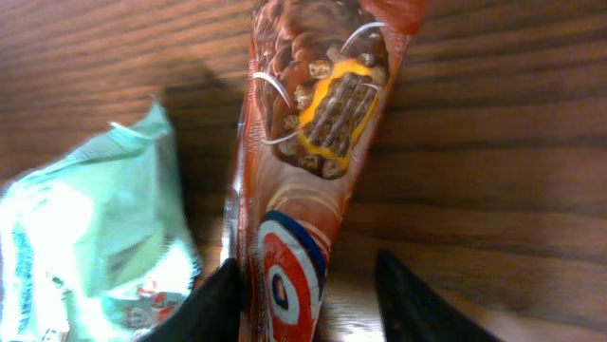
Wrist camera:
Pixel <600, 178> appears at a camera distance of 78 millimeters.
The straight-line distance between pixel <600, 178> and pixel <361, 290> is 71 millimeters.
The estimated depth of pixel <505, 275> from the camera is 86 millimeters.
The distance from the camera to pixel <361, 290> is 100 millimeters.
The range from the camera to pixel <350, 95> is 68 millimeters.
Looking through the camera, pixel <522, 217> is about 84 millimeters away.
